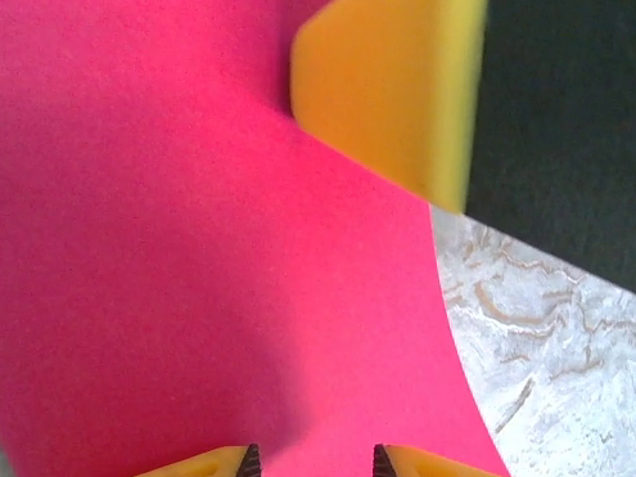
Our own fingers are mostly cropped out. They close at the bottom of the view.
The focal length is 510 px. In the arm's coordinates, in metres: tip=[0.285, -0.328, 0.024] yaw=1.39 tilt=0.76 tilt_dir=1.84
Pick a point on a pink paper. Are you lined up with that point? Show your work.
Pink paper: pixel (149, 233)
Spot straight below the gripper: (290, 458)
Error right in the image ≈ -0.027 m
Error up in the image ≈ 0.045 m
Image right, in the arm's axes = (cos(yaw), sin(yaw)) = (cos(1.39), sin(1.39)) = (0.180, 0.984)
Image up, in the arm's axes = (-sin(yaw), cos(yaw)) = (-0.984, 0.180)
Move = error right × image right + error up × image up = -0.027 × (0.180, 0.984) + 0.045 × (-0.984, 0.180) = (-0.049, -0.018) m
Target = tip + move = (0.285, -0.328) + (-0.049, -0.018) = (0.236, -0.346) m
Distance to move = √((-0.049)² + (-0.018)²) = 0.052 m
Lined up (within 0.02 m)? 0.052 ≥ 0.02, so no
